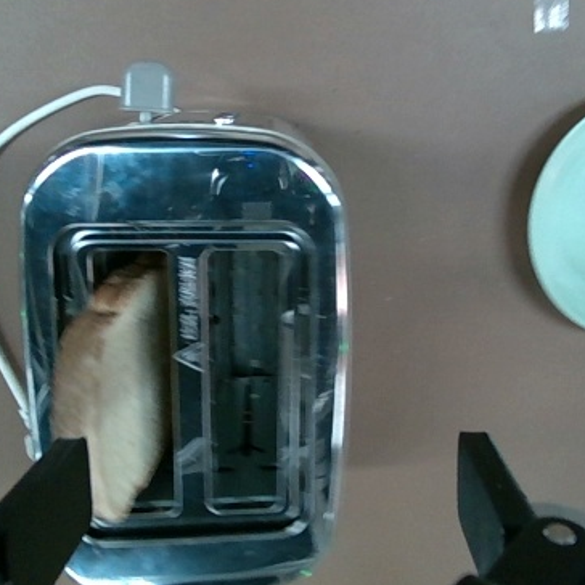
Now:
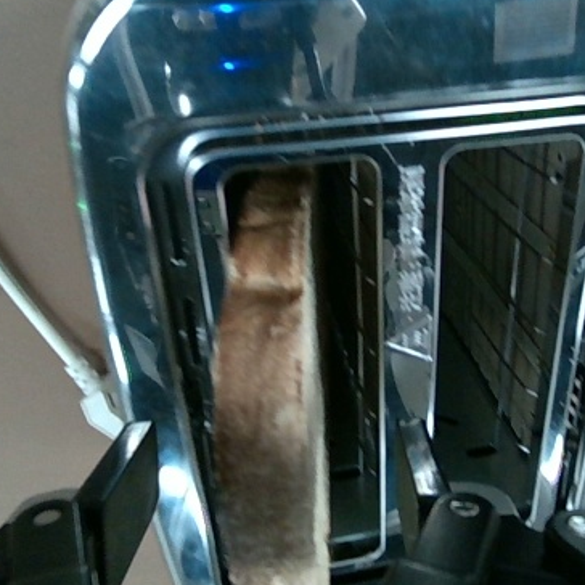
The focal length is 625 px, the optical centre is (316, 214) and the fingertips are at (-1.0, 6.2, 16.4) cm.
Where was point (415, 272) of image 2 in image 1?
[190, 315]
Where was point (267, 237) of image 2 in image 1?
[113, 288]
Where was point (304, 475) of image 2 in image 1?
[94, 395]
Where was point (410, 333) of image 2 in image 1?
[188, 352]
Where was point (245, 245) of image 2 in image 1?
[100, 290]
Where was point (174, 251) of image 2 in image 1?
[66, 292]
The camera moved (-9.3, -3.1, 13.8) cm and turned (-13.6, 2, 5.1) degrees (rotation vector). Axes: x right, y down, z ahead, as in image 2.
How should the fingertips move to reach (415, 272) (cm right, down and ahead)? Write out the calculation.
In image 1: (190, 315)
Lens distortion: small
Without the rotation = (190, 315) rotated by (13.6, -2, -5.1) degrees = (172, 178)
Shift in x = 172 - 415 = -243 px
Pixels from centre = 172 - 316 = -144 px
Depth = (focal length × move right - pixels from centre × move ahead) / shift = (625 × (-9.3) - (-144) × 13.8) / (-243) = (-5812.5 - (-1987.2)) / (-243) = -3825.3 / (-243) = 15.7 cm
Right of the camera = (x - centre x) × depth / focal length = (415 - 316) × 15.7 / 625 = 2.5 cm
Down from the camera = (y - centre y) × depth / focal length = (272 - 214) × 15.7 / 625 = 1.5 cm
Offset = (right, down, depth) - fingertips = (2.5, 1.5, 15.7) - (-1.0, 6.2, 16.4) = (3.5, -4.7, -0.7) cm
Between the fingers? no
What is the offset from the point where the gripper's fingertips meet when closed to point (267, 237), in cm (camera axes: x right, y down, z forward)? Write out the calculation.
In image 1: (113, 288)
Lens distortion: small
Without the rotation = (113, 288) rotated by (13.6, -2, -5.1) degrees = (90, 158)
Shift in x = 90 - 267 = -177 px
Pixels from centre = 90 - 316 = -226 px
Depth = (focal length × move right - pixels from centre × move ahead) / shift = (625 × (-9.3) - (-226) × 13.8) / (-177) = (-5812.5 - (-3118.8)) / (-177) = -2693.7 / (-177) = 15.2 cm
Right of the camera = (x - centre x) × depth / focal length = (267 - 316) × 15.2 / 625 = -1.2 cm
Down from the camera = (y - centre y) × depth / focal length = (237 - 214) × 15.2 / 625 = 0.6 cm
Offset = (right, down, depth) - fingertips = (-1.2, 0.6, 15.2) - (-1.0, 6.2, 16.4) = (-0.2, -5.6, -1.2) cm
Between the fingers? no
